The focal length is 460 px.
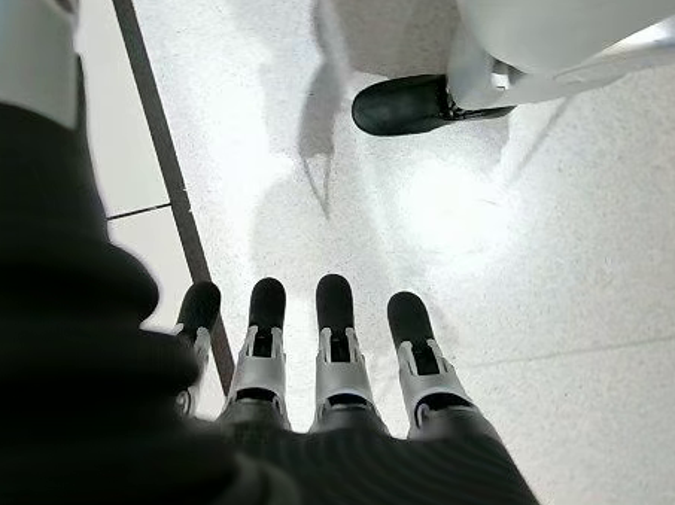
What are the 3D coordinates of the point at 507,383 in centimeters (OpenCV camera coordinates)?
(18.8, 14.5, 58.1)

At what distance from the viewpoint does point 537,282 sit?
57.0 centimetres

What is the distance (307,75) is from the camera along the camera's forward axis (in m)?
0.559

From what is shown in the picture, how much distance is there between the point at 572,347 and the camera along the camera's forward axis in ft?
1.888

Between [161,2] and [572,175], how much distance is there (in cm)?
53.7

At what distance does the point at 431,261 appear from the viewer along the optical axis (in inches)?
22.55

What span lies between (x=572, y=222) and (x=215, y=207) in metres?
0.416

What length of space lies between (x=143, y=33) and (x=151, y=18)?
2.1cm

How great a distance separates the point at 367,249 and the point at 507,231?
15.8cm

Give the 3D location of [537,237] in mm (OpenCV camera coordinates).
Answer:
(223, -19, 567)

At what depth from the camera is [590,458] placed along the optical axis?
586mm

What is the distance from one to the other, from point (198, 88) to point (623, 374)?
0.587 m

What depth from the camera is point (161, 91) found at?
56.2 centimetres

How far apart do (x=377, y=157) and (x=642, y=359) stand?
0.358 meters

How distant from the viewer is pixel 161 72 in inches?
22.06

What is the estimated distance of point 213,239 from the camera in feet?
1.914

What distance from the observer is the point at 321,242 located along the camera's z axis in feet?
1.893

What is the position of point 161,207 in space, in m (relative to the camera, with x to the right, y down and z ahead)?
(-0.197, -0.049, 0.503)
